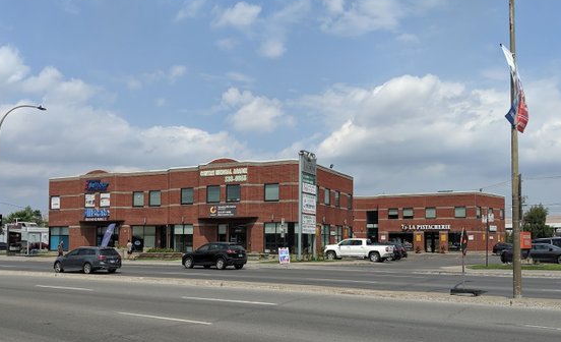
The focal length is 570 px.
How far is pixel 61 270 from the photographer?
102ft

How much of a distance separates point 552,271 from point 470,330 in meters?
22.6

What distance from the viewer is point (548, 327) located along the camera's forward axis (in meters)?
11.1

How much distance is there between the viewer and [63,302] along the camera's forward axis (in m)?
15.2

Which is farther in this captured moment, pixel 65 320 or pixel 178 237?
pixel 178 237

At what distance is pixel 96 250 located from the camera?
29988 mm

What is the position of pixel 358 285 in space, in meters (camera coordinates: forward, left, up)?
(21.06, -2.85, -4.20)

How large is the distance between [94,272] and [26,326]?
19.8 metres

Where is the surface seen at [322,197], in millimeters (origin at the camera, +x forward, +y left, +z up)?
(55944, -4101, -2630)

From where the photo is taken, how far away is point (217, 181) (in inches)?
2189

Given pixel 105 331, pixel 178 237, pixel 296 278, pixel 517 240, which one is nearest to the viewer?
pixel 105 331

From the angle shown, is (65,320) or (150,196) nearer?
(65,320)

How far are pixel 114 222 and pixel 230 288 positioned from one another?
45471 millimetres

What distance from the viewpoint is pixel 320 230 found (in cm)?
5455

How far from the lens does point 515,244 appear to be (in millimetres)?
15699

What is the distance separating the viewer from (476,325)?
11.4 m

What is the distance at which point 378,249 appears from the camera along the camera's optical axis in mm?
46067

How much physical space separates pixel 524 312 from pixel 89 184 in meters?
57.2

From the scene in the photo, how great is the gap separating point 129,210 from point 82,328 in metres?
51.8

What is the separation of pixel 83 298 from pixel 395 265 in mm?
28924

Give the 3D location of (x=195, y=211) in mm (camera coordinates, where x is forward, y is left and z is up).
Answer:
(56753, 8419, -3986)

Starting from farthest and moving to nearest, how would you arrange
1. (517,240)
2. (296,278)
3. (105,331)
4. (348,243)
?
(348,243) → (296,278) → (517,240) → (105,331)
